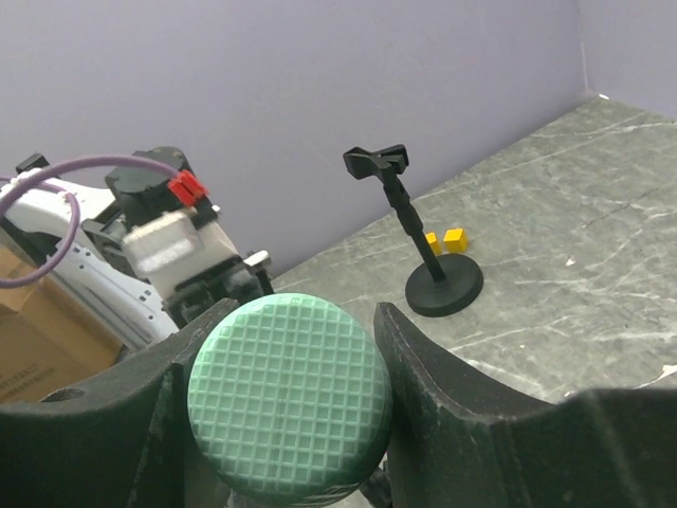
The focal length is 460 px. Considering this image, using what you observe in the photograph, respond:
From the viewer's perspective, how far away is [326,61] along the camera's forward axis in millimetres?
751

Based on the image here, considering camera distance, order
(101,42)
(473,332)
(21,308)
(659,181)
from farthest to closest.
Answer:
(21,308)
(101,42)
(659,181)
(473,332)

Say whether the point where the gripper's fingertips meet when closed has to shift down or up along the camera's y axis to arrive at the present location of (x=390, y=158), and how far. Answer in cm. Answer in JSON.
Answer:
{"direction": "up", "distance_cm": 12.7}

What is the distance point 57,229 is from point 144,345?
1.719ft

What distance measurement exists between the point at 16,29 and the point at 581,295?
84.1 centimetres

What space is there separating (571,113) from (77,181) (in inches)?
34.05

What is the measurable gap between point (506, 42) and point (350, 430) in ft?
2.843

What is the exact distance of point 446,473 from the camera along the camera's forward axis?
0.210 ft

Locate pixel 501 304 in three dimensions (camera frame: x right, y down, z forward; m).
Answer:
(0.205, 0.063, 0.584)

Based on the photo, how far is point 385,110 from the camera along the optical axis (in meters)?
0.812

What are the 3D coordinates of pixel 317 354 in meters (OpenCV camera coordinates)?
(-0.004, 0.019, 0.086)

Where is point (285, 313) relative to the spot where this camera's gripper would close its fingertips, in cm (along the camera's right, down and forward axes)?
(0.0, -0.6, -5.9)

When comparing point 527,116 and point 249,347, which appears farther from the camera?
point 527,116

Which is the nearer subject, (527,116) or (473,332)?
(473,332)

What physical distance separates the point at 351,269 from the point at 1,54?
0.625 m

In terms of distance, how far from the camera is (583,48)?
82.6 cm

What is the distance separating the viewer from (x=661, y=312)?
47.6 centimetres

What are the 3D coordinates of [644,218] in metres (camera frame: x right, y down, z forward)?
(0.379, -0.044, 0.575)

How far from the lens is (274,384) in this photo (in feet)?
0.275

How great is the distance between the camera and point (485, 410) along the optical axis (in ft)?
0.210

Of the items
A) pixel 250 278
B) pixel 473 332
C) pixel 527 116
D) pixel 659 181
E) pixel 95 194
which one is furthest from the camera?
pixel 527 116

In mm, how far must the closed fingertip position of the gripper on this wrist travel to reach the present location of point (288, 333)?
61

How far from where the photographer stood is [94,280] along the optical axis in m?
0.574

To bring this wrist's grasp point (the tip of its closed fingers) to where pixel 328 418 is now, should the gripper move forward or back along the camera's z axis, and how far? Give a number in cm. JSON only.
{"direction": "back", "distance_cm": 6.8}

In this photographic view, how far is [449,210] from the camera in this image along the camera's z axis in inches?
30.99

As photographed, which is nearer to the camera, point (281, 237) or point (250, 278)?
point (250, 278)

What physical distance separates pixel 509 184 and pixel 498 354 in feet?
1.102
